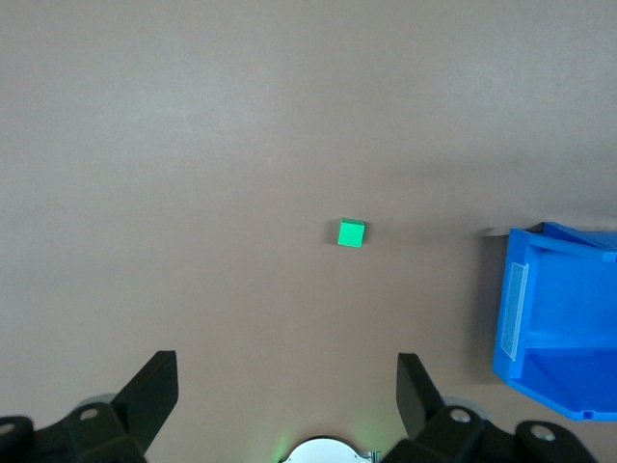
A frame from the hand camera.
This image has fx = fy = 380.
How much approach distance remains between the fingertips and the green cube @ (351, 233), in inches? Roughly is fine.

16 in or so.

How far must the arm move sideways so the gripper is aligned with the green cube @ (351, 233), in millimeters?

From here, 70 mm right.

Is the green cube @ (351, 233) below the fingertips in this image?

No.

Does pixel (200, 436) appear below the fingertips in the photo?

Yes.

